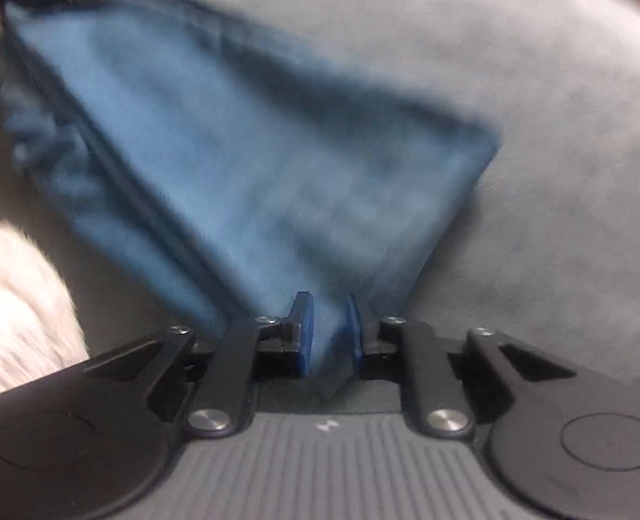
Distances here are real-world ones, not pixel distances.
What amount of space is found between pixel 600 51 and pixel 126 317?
1.798ft

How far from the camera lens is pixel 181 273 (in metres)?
0.166

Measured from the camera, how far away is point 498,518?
0.041 meters

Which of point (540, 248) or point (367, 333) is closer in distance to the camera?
point (367, 333)

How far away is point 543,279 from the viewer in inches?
7.83

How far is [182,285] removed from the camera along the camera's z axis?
16.3 cm

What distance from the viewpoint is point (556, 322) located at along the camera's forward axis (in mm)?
186

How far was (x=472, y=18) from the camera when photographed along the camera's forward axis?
36.6 centimetres

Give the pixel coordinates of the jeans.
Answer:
(234, 146)

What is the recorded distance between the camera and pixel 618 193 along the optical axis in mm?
234

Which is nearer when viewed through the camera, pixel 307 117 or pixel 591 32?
pixel 307 117

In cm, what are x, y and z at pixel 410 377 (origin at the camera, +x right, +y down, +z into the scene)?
(1.7, 2.3, 7.5)

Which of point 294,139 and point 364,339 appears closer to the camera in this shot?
point 364,339

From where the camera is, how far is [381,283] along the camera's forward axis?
161mm

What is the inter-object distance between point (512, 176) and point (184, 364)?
23.1 centimetres

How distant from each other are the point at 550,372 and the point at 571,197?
0.207 meters

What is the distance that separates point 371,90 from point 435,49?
0.587 ft

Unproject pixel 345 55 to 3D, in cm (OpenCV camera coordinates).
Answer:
(2.2, -17.0, 31.0)
